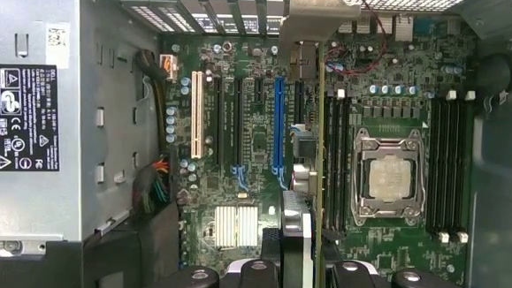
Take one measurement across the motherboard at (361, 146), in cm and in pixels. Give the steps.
Physical span ≈ 31.3 cm
Opposite edges: (167, 138), (469, 151)
Span in pixels = √((469 - 167)² + (151 - 138)²) = 302 px
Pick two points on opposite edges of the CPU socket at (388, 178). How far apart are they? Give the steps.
Physical span ≈ 8.3 cm
Opposite edges: (388, 138), (388, 217)
Span in pixels = 217 - 138 = 79 px
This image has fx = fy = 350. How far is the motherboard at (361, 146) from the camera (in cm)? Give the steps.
Depth = focal length · physical span / span in pixels = 350 · 31.3 / 302 = 36.3 cm
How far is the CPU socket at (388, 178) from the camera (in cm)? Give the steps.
Depth = focal length · physical span / span in pixels = 350 · 8.3 / 79 = 36.8 cm
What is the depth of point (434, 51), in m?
0.360
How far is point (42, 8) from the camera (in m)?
0.203
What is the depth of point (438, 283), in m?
0.096
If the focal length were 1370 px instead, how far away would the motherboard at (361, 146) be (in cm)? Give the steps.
Depth = focal length · physical span / span in pixels = 1370 · 31.3 / 302 = 142.0 cm
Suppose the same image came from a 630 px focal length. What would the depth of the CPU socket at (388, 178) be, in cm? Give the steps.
Depth = focal length · physical span / span in pixels = 630 · 8.3 / 79 = 66.2 cm
